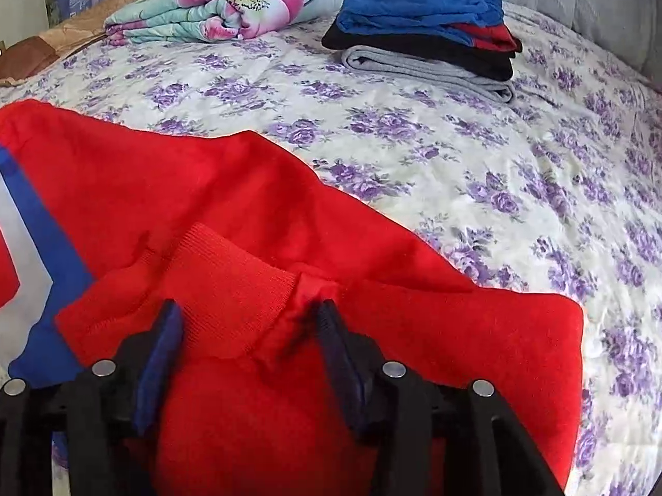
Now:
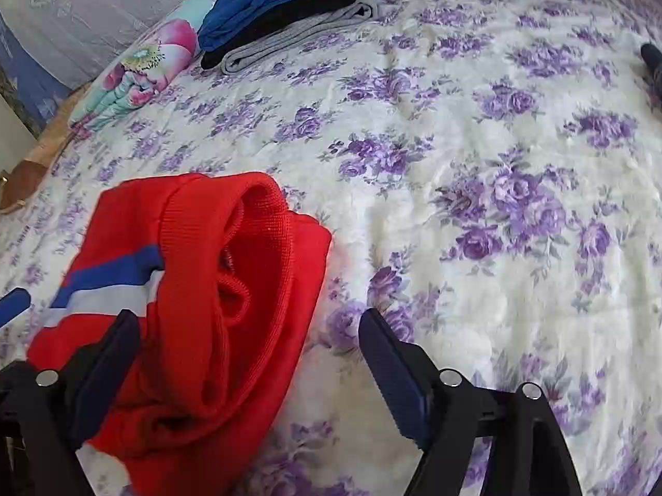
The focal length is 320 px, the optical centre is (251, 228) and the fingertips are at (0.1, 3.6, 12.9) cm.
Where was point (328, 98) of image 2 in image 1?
[509, 176]
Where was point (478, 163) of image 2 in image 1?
[621, 317]
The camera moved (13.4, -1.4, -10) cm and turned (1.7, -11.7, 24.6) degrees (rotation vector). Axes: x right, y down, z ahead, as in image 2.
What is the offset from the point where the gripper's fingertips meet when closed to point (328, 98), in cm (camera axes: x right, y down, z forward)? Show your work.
Same point in image 1: (509, 176)
Lens distortion: too large to triangulate
Estimated depth ≈ 24.6 cm
Right of the camera ≈ 6.5 cm
Down from the camera ≈ -10.9 cm
Offset = (right, down, depth) - fingertips = (6.5, -10.9, 24.6) - (0.1, 3.6, 12.9) = (6.4, -14.5, 11.7) cm
Between the fingers? no
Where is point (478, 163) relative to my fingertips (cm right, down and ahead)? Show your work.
Same point in image 1: (621, 317)
Lens distortion: too large to triangulate
Estimated depth ≈ 13.5 cm
Right of the camera ≈ 12.0 cm
Down from the camera ≈ -3.4 cm
Offset = (right, down, depth) - fingertips = (12.0, -3.4, 13.5) - (0.1, 3.6, 12.9) = (11.9, -7.0, 0.6) cm
Between the fingers? no
